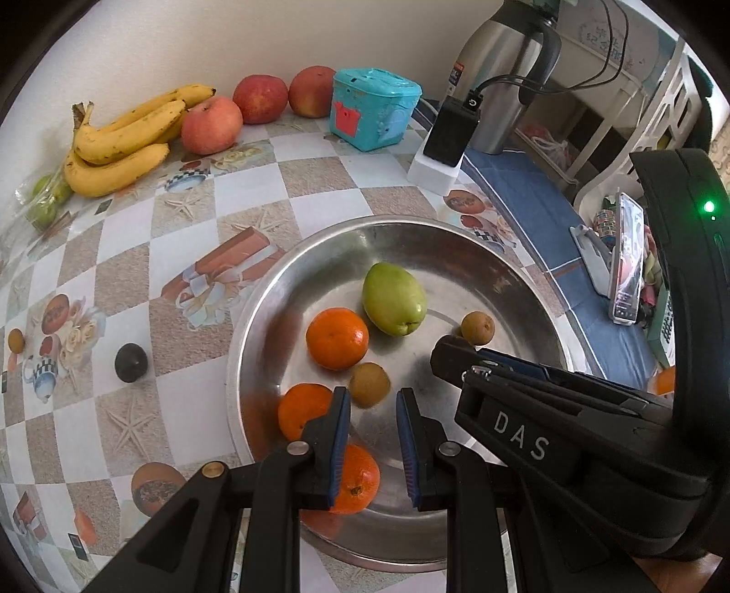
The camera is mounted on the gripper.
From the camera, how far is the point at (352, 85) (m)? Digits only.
0.205
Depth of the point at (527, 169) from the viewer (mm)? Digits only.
354
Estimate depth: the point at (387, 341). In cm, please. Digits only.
18.8
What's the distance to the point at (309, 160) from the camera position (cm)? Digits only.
24.9
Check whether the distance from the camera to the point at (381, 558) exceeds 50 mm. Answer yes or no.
yes
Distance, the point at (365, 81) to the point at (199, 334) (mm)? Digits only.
270
